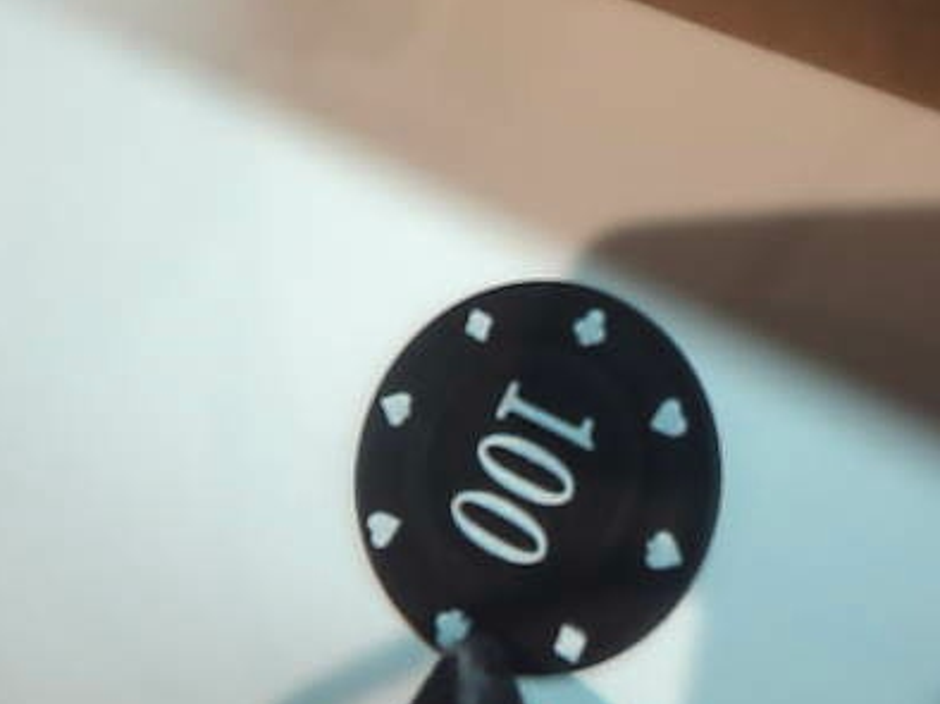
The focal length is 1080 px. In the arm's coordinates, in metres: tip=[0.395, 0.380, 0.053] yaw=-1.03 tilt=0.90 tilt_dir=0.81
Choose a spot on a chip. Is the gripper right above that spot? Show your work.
Chip: at (537, 473)
Where the gripper would land: (506, 655)
Offset right in the image ≈ 0.003 m
Offset up in the image ≈ 0.017 m
Image right, in the arm's axes = (cos(yaw), sin(yaw)) = (cos(-1.03), sin(-1.03)) = (0.515, -0.857)
Image up, in the arm's axes = (-sin(yaw), cos(yaw)) = (0.857, 0.515)
Move = offset right × image right + offset up × image up = 0.003 × (0.515, -0.857) + 0.017 × (0.857, 0.515) = (0.016, 0.006) m
Goal = tip + move = (0.395, 0.380) + (0.016, 0.006) = (0.411, 0.386) m
Distance to move = √(0.016² + 0.006²) = 0.017 m
Lined up (within 0.02 m)? 0.017 < 0.02, so yes
